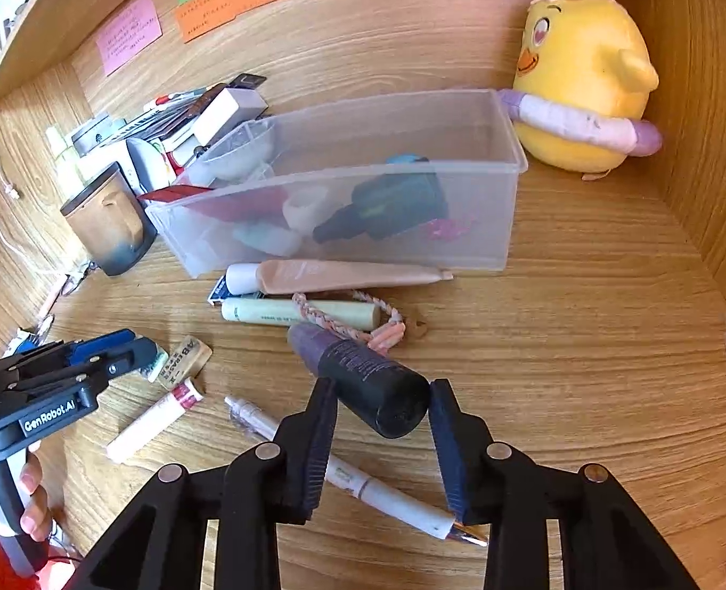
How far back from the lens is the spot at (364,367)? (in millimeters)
around 115 mm
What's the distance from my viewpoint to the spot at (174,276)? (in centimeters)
around 27.7 cm
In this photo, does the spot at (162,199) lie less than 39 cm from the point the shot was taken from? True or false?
true
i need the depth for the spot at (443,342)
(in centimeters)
around 16.5 cm
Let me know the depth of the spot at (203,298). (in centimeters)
around 24.2 cm
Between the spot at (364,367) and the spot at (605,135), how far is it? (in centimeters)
around 21.0 cm
